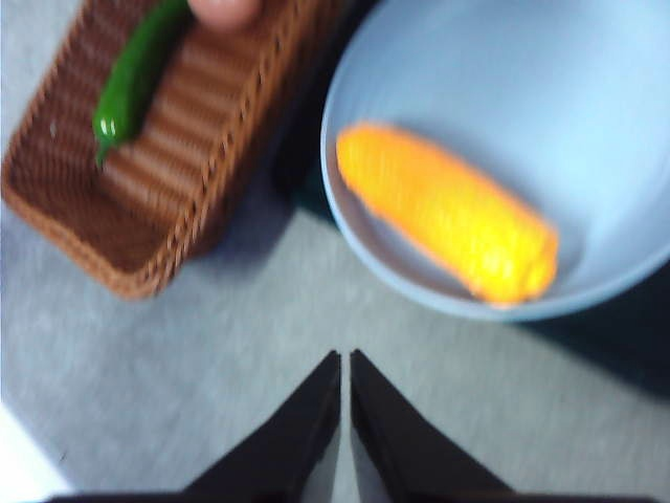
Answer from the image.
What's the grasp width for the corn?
Approx. 1.9 inches
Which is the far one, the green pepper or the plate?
The green pepper
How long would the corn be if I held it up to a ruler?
Approx. 5.4 inches
